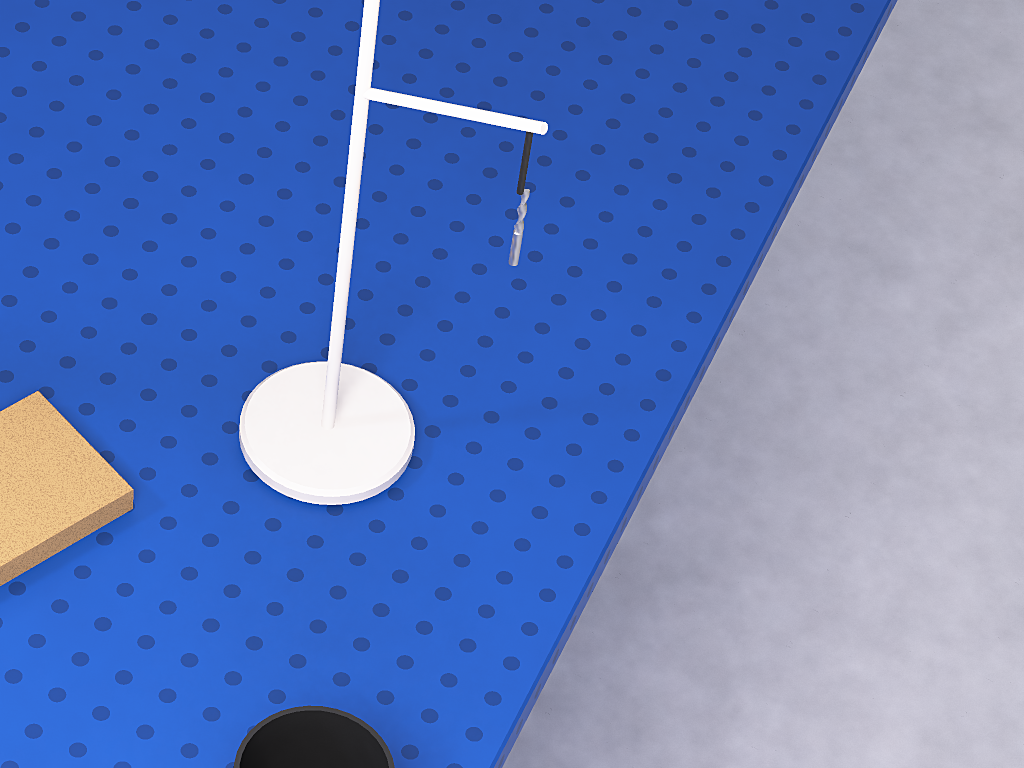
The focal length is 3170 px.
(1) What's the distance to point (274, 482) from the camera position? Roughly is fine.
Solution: approximately 1.9 metres
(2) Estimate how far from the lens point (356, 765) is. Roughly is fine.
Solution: approximately 1.7 metres
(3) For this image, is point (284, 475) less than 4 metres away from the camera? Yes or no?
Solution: yes
